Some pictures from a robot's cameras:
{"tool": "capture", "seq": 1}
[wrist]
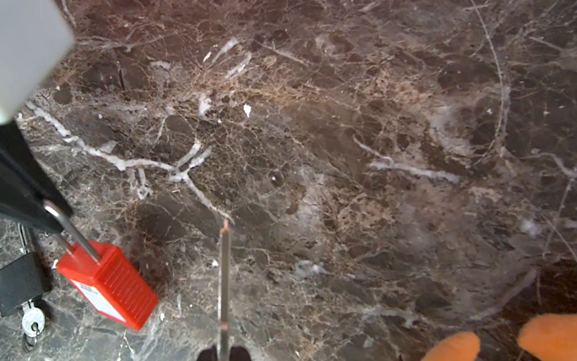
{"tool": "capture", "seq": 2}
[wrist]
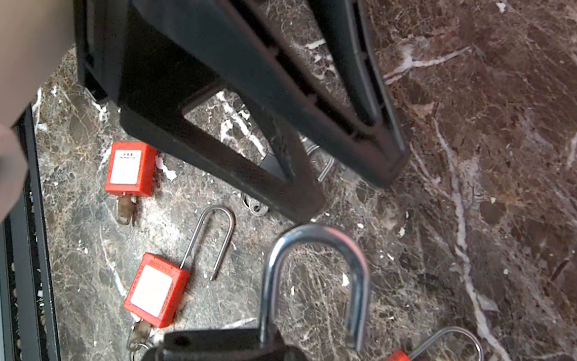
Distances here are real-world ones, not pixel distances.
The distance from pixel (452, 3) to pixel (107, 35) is 31.2 cm.
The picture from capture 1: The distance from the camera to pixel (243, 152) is 22.4 cm.
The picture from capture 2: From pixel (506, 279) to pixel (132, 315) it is 28.5 cm.
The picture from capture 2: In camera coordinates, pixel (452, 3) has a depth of 32.0 cm.
